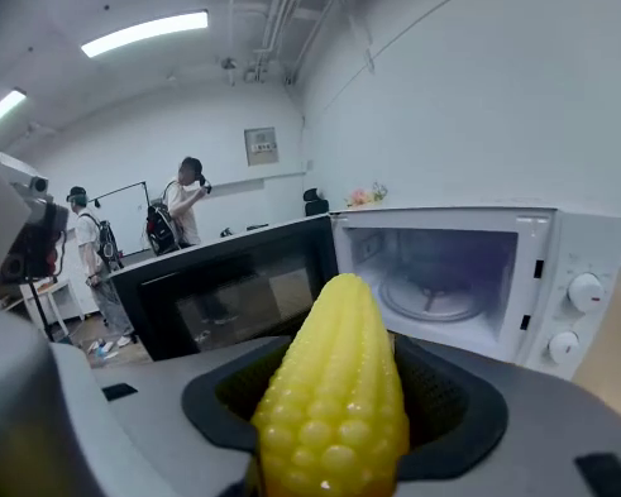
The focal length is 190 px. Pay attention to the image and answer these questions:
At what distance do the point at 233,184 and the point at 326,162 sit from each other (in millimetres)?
1402

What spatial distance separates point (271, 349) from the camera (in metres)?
0.086

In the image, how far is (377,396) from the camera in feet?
0.202

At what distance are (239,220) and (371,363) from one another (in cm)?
299.0

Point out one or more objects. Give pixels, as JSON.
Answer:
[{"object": "glass turntable", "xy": [429, 295]}]

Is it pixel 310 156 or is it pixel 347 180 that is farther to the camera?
pixel 310 156

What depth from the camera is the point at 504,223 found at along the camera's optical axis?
5.98 inches

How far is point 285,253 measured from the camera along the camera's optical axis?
32.2 centimetres

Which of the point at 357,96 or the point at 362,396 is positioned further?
the point at 357,96

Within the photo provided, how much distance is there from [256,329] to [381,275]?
0.332 meters

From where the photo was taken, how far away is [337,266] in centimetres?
37.5

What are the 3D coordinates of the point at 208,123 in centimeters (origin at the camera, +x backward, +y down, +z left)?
(-238.8, -178.9, 155.1)

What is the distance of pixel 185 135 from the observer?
7.621 feet

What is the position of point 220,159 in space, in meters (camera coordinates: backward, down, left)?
(-2.567, -1.262, 1.333)

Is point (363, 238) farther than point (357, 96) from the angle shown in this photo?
No

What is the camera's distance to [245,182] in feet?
9.022

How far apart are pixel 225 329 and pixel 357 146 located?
1.836 metres

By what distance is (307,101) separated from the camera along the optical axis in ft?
7.821
